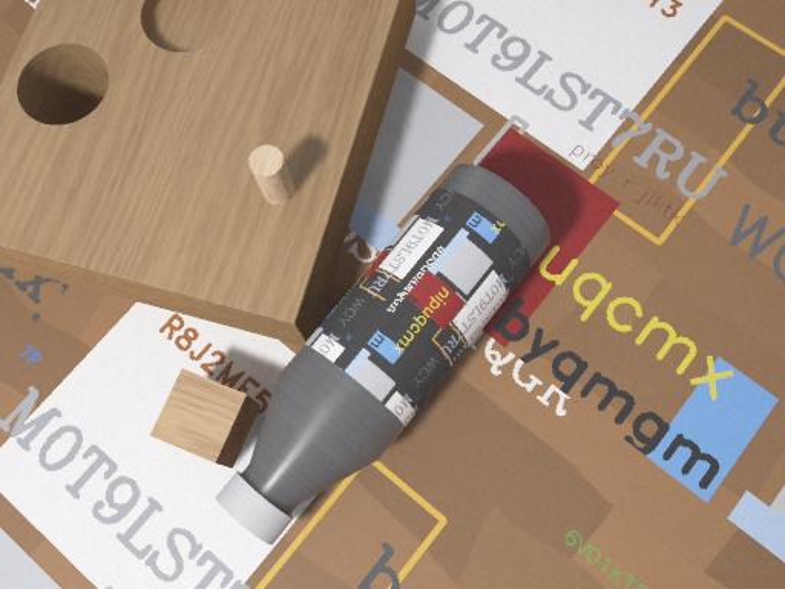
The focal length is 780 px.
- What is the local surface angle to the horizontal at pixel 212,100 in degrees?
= 0
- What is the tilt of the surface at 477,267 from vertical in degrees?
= 61
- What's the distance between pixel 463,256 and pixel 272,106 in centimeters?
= 11
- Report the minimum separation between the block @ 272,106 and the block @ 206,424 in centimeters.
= 3
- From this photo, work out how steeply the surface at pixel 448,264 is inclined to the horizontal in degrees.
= 7
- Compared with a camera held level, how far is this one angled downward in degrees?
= 73
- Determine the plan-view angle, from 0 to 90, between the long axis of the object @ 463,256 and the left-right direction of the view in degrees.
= 51
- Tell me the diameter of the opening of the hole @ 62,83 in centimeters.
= 4
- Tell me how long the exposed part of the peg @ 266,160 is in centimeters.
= 3
